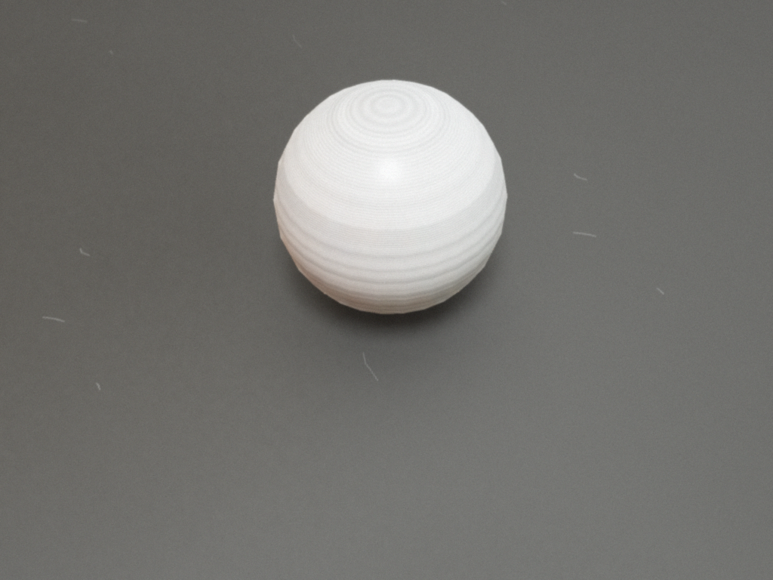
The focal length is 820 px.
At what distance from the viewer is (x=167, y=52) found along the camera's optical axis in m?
0.347

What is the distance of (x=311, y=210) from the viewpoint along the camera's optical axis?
0.212 meters

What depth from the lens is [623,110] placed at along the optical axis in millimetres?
315

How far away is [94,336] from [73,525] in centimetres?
6.1

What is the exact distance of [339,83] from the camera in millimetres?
330

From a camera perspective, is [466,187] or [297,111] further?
[297,111]

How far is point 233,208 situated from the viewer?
0.932 feet

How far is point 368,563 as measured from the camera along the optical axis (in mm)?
202

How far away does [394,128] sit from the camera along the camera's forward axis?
20.7cm

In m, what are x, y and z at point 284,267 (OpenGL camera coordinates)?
(-0.033, 0.007, -0.266)

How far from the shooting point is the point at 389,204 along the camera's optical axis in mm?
205

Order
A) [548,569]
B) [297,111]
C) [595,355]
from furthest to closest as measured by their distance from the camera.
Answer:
[297,111], [595,355], [548,569]

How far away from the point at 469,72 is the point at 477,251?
0.451ft

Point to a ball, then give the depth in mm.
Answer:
[390, 196], 204 mm

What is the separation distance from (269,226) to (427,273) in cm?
8.3

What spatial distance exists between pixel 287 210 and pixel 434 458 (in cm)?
7.7

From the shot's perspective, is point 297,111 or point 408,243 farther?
point 297,111

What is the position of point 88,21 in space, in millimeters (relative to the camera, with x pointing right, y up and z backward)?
(-132, 119, -363)
